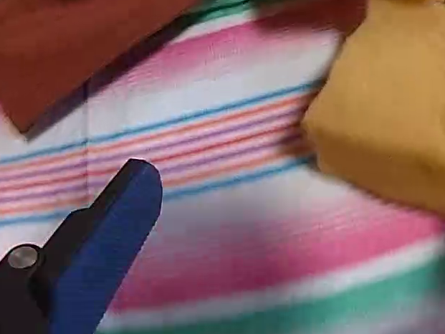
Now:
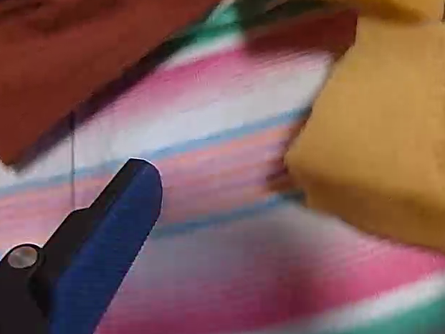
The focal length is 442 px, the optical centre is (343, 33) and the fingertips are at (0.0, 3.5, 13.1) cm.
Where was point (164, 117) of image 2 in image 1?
[179, 86]
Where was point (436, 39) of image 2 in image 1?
[440, 20]
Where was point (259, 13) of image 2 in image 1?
out of view
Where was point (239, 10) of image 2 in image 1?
out of view
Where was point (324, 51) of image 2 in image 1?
[337, 28]
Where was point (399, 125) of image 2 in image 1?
[407, 94]
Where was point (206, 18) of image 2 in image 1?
out of view
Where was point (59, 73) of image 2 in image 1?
[74, 44]
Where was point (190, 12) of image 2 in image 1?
out of view
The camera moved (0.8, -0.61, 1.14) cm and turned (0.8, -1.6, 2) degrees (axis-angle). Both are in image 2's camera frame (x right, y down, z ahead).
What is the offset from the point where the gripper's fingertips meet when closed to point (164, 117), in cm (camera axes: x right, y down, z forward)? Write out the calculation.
Same point in image 1: (179, 86)
Lens distortion: too large to triangulate
Estimated depth ~ 16.1 cm
Right of the camera ~ -7.0 cm
Down from the camera ~ 3.3 cm
From the fingertips = (right, down, depth) - fingertips = (-7.0, 3.3, 16.1) - (0.0, 3.5, 13.1) = (-7.0, -0.2, 3.0) cm
Between the fingers? no
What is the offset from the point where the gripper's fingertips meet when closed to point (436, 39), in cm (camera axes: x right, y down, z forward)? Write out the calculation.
Same point in image 1: (440, 20)
Lens distortion: small
With the camera's turn undone = (440, 20) rotated by (-0.8, 1.6, -2) degrees = (453, 22)
Disparity in x = 453 - 436 = 17 px
Pixels from centre = 453 - 343 = 110 px
Depth = (focal length * move right - pixels from centre * move ahead) / disparity = (442 * 0.8 - 110 * 1.14) / 17 = (353.6 - 125.4) / 17 = 228.2 / 17 = 13.4 cm
Right of the camera = (x - centre x) * depth / focal length = (436 - 343) * 13.4 / 442 = 2.8 cm
Down from the camera = (y - centre y) * depth / focal length = (39 - 33) * 13.4 / 442 = 0.2 cm
From the fingertips = (right, down, depth) - fingertips = (2.8, 0.2, 13.4) - (0.0, 3.5, 13.1) = (2.8, -3.3, 0.3) cm
Between the fingers? no
